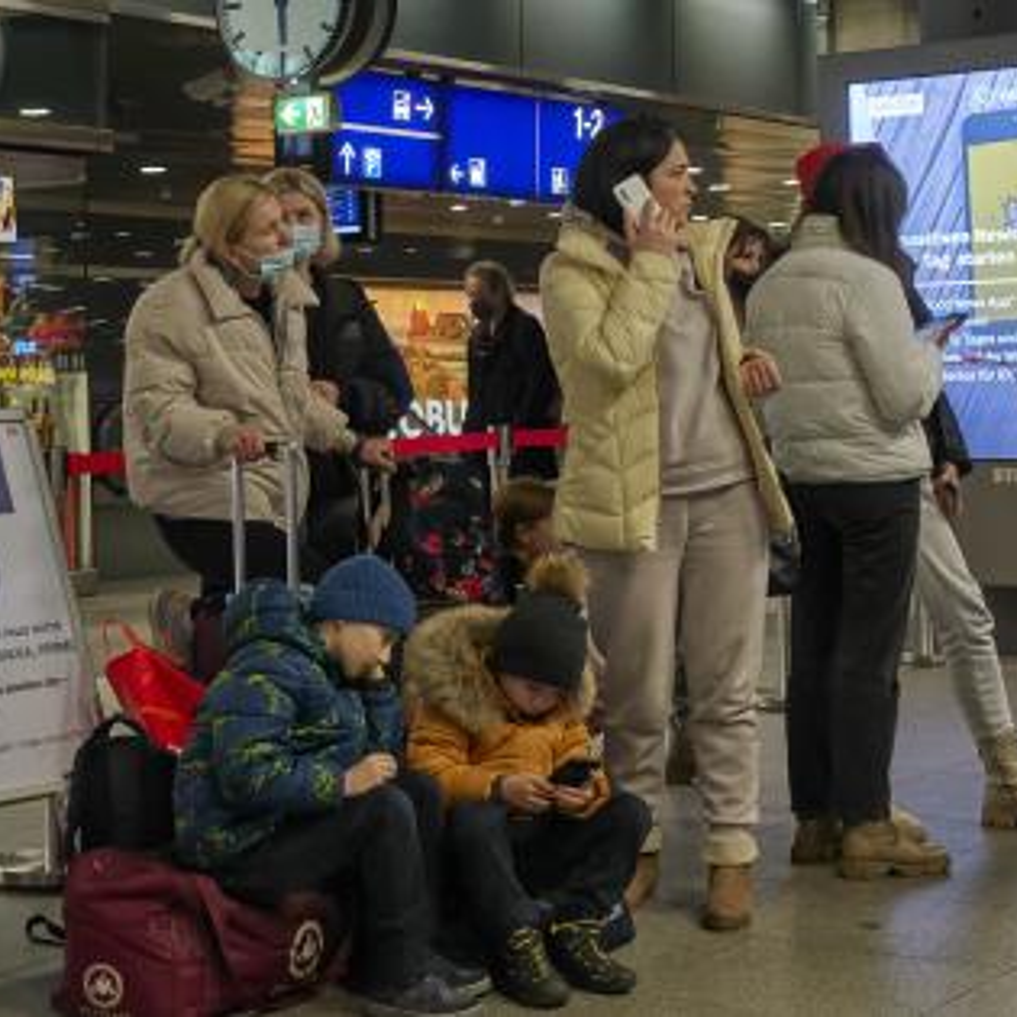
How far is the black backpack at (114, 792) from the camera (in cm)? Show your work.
Edges: (121, 715), (121, 850)
Real size ≈ 27.9 cm
Size in the image = 850 − 715 = 135 px
Focal length ≈ 2290 px
Distance from the camera = focal length × real size ÷ size in the image = 2290 × 27.9 ÷ 135 = 473.3 cm
